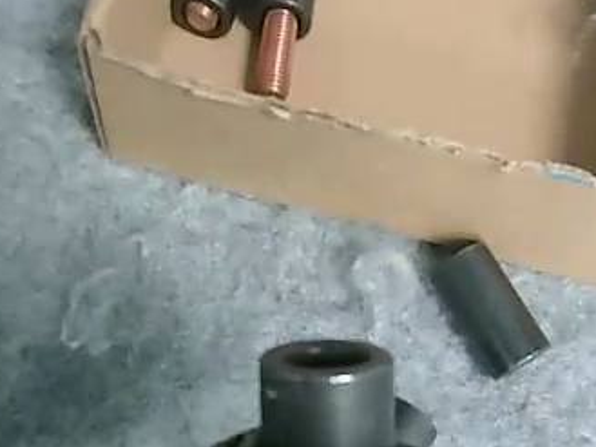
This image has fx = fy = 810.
Q: Guess how far point (544, 299) is from the lens.
A: 23.5 cm
Q: In terms of distance to the camera, which is greater: point (591, 102) or point (51, 209)?
A: Point (591, 102)
Q: Camera-to-point (520, 346) range?
A: 21.2 cm
